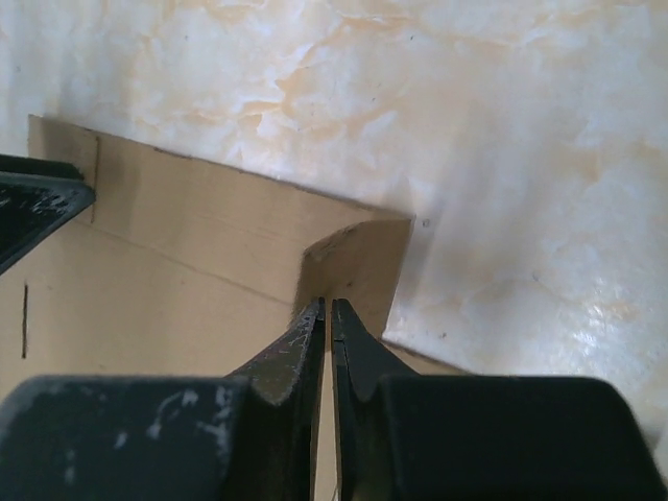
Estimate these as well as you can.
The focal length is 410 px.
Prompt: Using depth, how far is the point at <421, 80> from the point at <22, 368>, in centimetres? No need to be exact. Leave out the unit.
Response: 35

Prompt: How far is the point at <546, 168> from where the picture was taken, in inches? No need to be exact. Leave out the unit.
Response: 6

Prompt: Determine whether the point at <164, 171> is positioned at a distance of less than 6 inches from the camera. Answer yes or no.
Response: no

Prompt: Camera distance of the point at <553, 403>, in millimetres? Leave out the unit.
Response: 32

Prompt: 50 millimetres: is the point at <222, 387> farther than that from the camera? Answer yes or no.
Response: no

